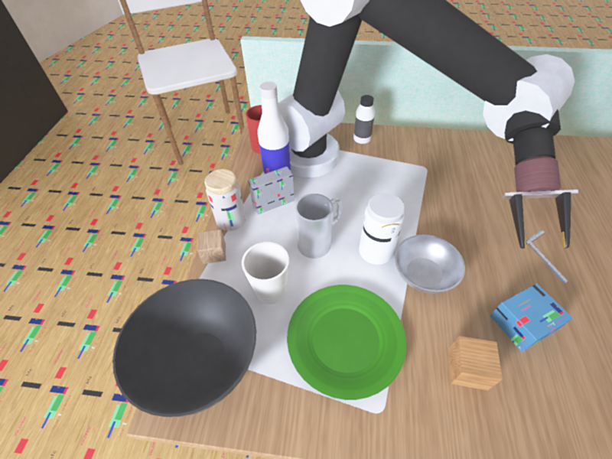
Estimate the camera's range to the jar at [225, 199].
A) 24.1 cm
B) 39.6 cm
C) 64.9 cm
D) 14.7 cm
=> C)
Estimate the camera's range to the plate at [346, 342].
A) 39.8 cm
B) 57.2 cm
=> B)
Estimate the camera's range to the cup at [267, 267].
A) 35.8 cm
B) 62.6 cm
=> B)
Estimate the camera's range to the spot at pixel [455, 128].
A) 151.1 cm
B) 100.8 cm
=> B)
